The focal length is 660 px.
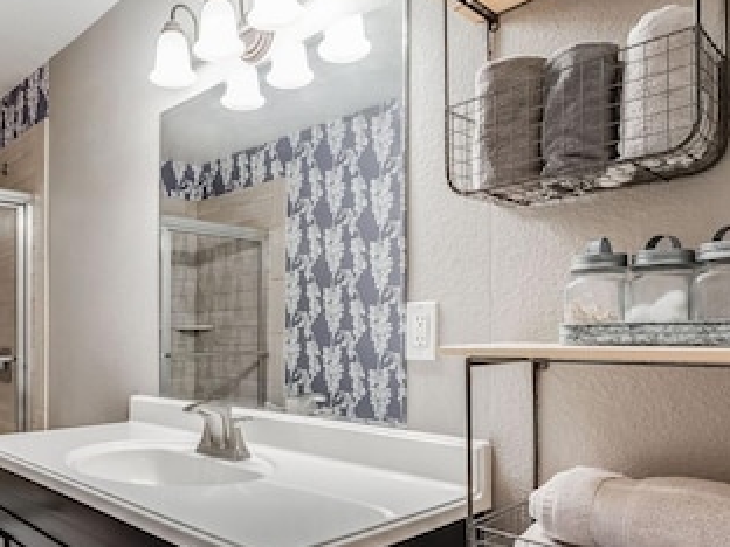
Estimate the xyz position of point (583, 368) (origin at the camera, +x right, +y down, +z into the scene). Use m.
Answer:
(0.34, 0.16, 1.17)

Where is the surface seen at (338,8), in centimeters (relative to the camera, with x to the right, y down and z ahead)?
(-8, -59, 155)

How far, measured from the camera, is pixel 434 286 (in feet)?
4.40

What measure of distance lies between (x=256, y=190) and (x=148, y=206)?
0.52 metres

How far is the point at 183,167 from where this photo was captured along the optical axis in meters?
1.88

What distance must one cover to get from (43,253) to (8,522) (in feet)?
5.03

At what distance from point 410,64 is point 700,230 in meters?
0.61

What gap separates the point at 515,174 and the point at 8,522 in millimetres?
1255

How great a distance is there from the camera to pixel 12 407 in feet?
8.63

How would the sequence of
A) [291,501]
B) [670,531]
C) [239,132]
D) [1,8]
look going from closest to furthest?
[670,531] → [291,501] → [239,132] → [1,8]

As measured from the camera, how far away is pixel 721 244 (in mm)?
892

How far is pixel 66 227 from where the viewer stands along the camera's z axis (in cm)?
243

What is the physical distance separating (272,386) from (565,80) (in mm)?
909

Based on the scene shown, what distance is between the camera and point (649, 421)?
110cm

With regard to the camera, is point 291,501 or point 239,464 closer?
point 291,501

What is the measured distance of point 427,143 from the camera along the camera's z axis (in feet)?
4.49

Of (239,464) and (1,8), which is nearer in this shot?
(239,464)

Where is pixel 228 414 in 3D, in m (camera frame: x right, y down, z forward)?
(-0.32, 0.33, 1.49)

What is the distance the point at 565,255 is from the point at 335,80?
2.13 ft

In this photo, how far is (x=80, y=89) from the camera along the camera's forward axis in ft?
7.78

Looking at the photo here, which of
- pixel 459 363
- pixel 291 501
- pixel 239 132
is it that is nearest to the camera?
pixel 291 501

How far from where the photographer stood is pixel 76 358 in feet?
7.64

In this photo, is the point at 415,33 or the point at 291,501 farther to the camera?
the point at 415,33
